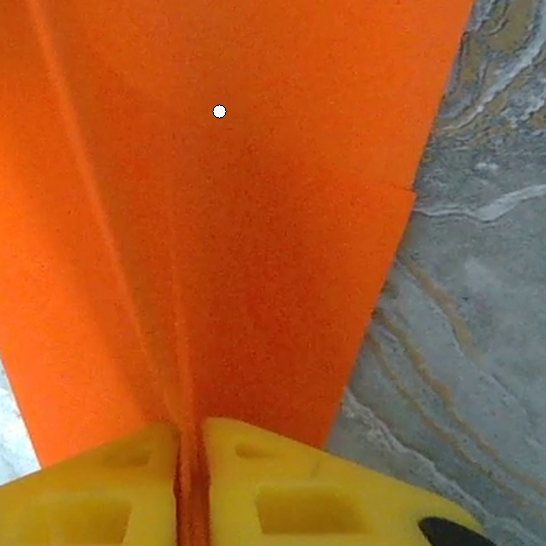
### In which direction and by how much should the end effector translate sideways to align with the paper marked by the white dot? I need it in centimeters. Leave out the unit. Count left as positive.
-0.4

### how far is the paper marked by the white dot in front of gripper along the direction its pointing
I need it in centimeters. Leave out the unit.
2.7

